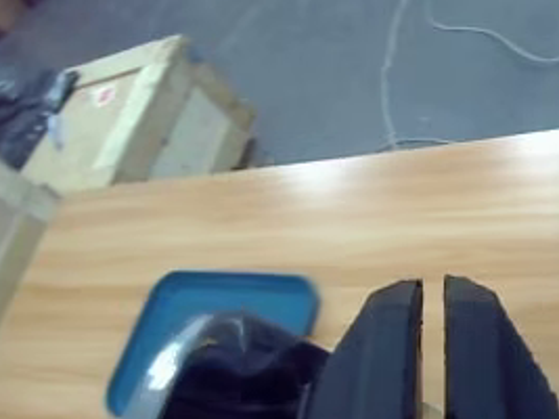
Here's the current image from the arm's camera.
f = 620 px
The spot at (214, 137) and the spot at (70, 24): which is further from the camera? -> The spot at (70, 24)
How far does the spot at (524, 63) lie from the point of view of this shot, in m? -> 1.69 m
Is the spot at (254, 80) more distant from the camera than 3.3 m? -> No
